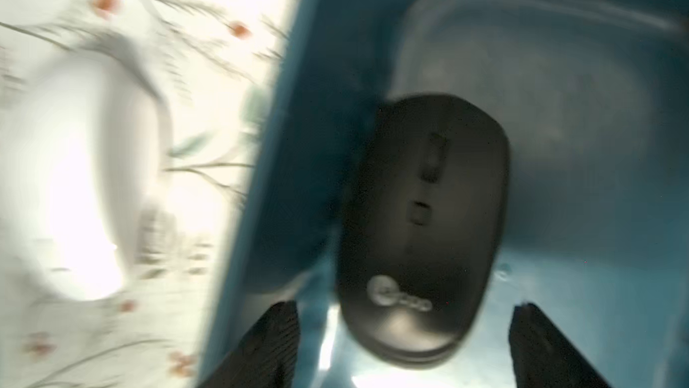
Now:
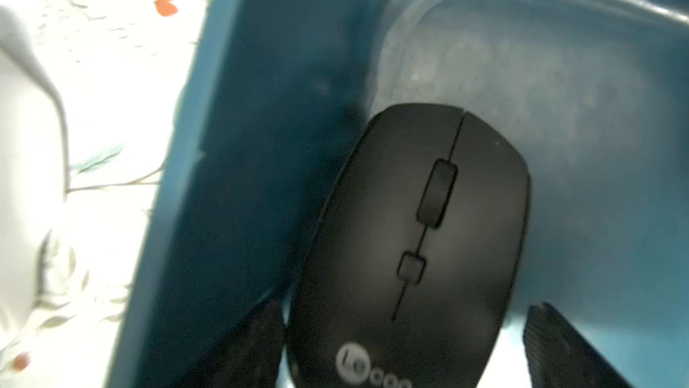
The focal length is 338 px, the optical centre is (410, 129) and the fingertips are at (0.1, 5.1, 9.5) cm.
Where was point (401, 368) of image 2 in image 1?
[420, 289]
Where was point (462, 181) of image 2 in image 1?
[454, 149]
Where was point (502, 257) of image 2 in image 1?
[490, 203]
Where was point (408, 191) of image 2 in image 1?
[414, 158]
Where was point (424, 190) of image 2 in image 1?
[423, 156]
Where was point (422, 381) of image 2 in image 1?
[438, 299]
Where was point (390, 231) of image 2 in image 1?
[402, 188]
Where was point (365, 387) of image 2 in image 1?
[394, 307]
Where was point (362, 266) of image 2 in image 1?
[383, 216]
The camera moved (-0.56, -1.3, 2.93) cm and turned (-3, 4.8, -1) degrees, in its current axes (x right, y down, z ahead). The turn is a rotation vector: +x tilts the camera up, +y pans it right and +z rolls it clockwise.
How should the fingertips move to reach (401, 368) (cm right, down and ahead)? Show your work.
In image 1: (420, 289)
Lens distortion: small
Corrected for the turn = (420, 289) rotated by (3, -4.8, 1) degrees = (389, 268)
Shift in y = 268 − 368 = -100 px
Pixels from centre = 268 − 129 = 139 px
Depth = (focal length × move down − pixels from centre × move ahead) / shift = (338 × (-1.3) − 139 × 2.93) / (-100) = (-439.4 − 407.27) / (-100) = -846.67 / (-100) = 8.5 cm
Right of the camera ≈ -0.2 cm
Down from the camera ≈ 5.6 cm
Offset = (right, down, depth) − fingertips = (-0.2, 5.6, 8.5) − (0.1, 5.1, 9.5) = (-0.3, 0.5, -1.0) cm
Between the fingers? yes
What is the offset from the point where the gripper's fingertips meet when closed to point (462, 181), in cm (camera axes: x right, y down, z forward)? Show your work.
In image 1: (454, 149)
Lens distortion: small
Corrected for the turn = (454, 149) rotated by (3, -4.8, 1) degrees = (425, 132)
Shift in y = 132 − 181 = -49 px
Pixels from centre = 132 − 129 = 3 px
Depth = (focal length × move down − pixels from centre × move ahead) / shift = (338 × (-1.3) − 3 × 2.93) / (-49) = (-439.4 − 8.79) / (-49) = -448.19 / (-49) = 9.1 cm
Right of the camera = (x − centre x) × depth / focal length = (462 − 410) × 9.1 / 338 = 1.4 cm
Down from the camera = (y − centre y) × depth / focal length = (181 − 129) × 9.1 / 338 = 1.4 cm
Offset = (right, down, depth) − fingertips = (1.4, 1.4, 9.1) − (0.1, 5.1, 9.5) = (1.3, -3.7, -0.4) cm
Between the fingers? no
